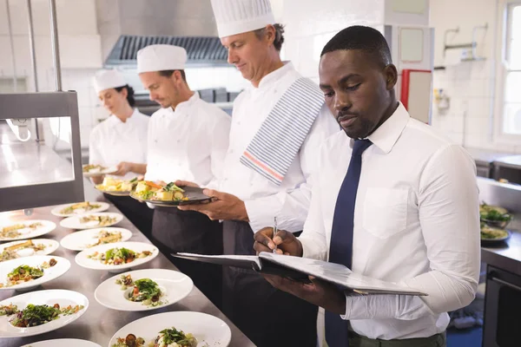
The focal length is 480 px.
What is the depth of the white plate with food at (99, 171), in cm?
387.2
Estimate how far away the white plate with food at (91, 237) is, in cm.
250.4
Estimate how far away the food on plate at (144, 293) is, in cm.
175.1
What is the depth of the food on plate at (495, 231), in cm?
280.7
